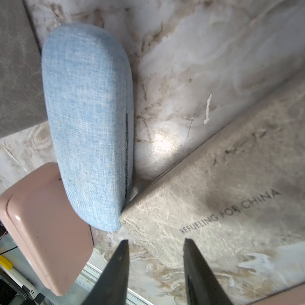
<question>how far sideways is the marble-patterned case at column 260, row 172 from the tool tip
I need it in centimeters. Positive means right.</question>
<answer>4.7</answer>
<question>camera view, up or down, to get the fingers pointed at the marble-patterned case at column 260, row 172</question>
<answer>up</answer>
